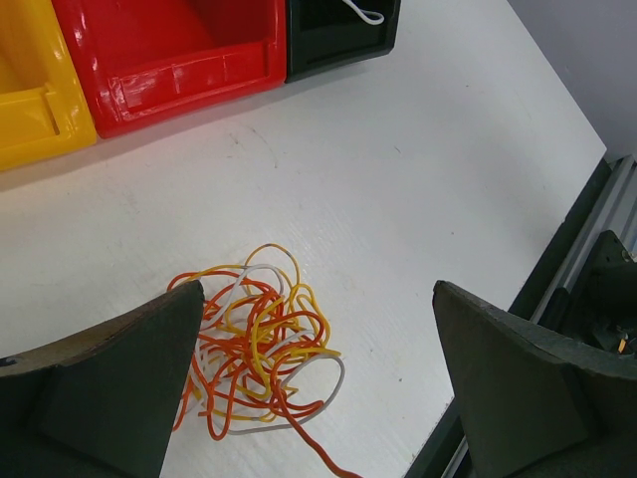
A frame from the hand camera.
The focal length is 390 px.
If only the right half of the picture were kept, would the part of the yellow bin located at (45,117) be cropped out?

yes

Where would you grab the yellow bin located at (45,117), its left or right side, to pull it out toward the nearest side edge of the image?

left

Suppose you stand behind the camera facing the same way. Which shoulder, right or left, is the red bin located at (184,62) closer to?

left

